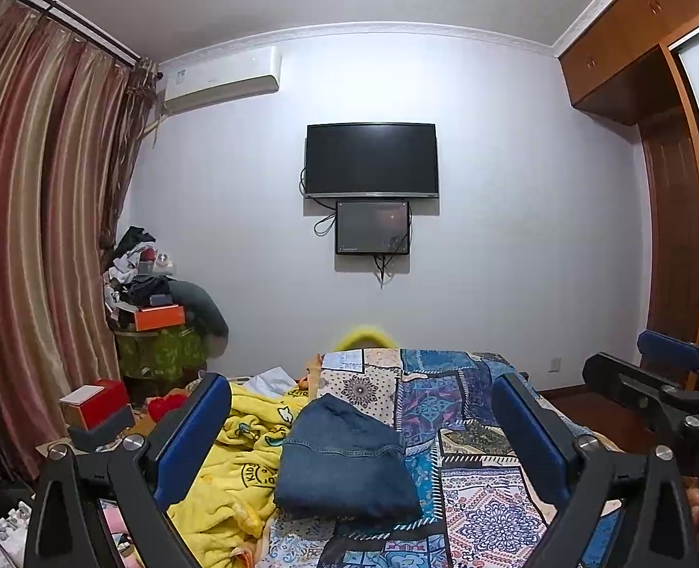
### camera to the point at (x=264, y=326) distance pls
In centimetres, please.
I'd estimate 183.3 cm.

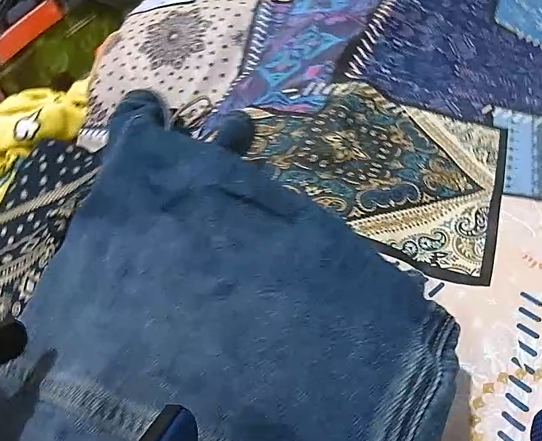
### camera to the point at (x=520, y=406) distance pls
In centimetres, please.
I'd estimate 16.0 cm.

